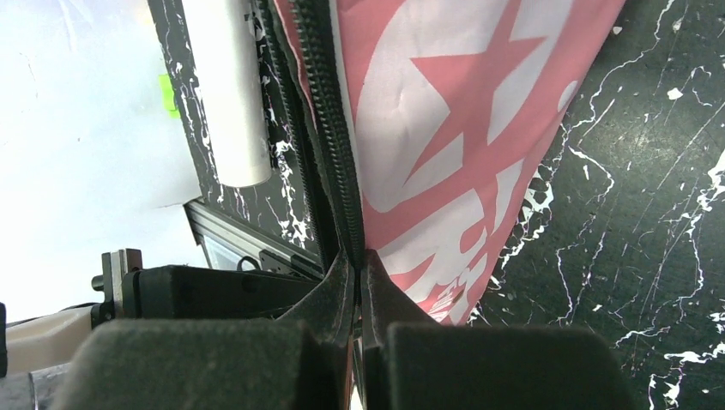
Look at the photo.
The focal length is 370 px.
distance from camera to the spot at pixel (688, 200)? The spot at pixel (688, 200) sits about 22.4 centimetres away.
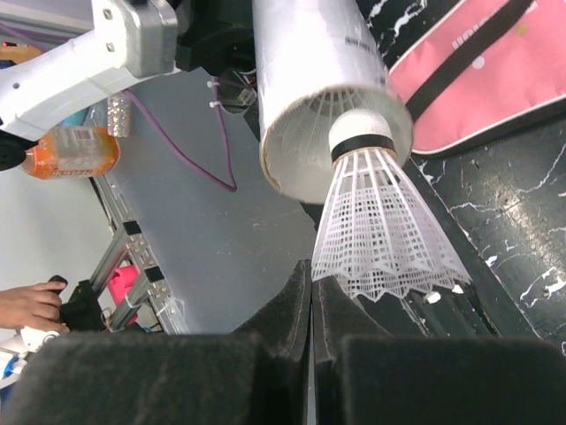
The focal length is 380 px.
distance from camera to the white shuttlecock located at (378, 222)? The white shuttlecock located at (378, 222) sits about 13.0 centimetres away.
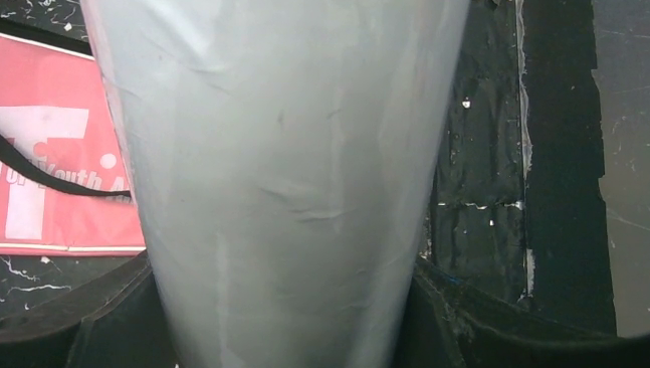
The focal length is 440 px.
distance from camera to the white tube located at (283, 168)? The white tube located at (283, 168) sits about 6.5 centimetres away.
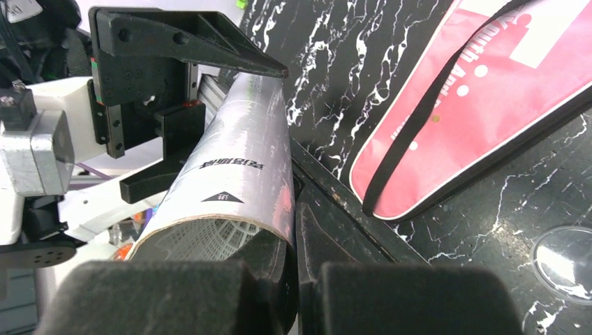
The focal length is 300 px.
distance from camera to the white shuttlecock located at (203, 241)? The white shuttlecock located at (203, 241) sits about 13.6 centimetres away.
